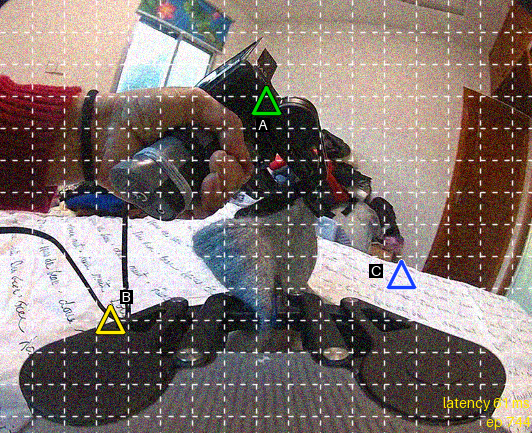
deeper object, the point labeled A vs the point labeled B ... The point labeled B
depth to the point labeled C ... 56.2 centimeters
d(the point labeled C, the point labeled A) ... 57.1 centimeters
